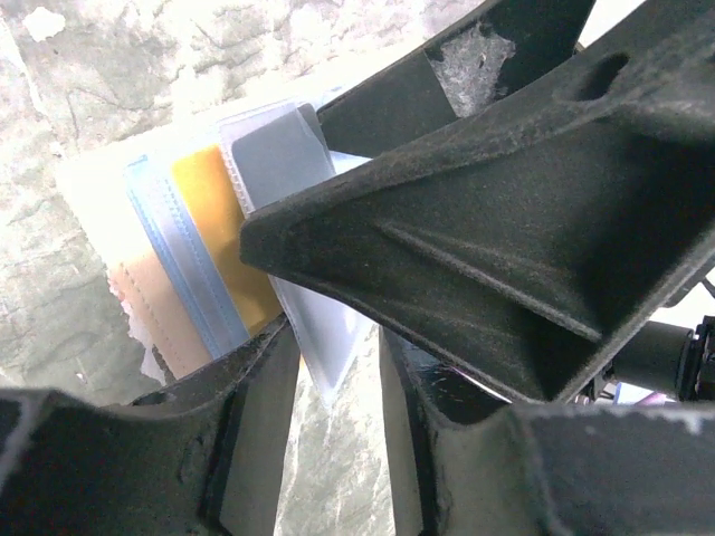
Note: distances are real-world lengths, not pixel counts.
Straight-line distance, point (429, 97) to point (694, 222): 10.0 cm.
Straight-line distance, point (78, 277) to point (317, 226): 7.5 cm.
Straight-line distance, point (497, 113) to point (96, 202): 10.8 cm.
Between point (497, 113) and point (96, 202), the nearer to the camera turns out to be point (497, 113).
Of point (429, 97) and point (531, 204), the more remote from the camera is point (429, 97).
Seen from the camera, point (78, 277) lies at a depth of 12.1 cm.
Along the camera's viewing axis, point (694, 222) is 6.5 cm out.
Point (317, 226) is at a depth of 9.3 cm.
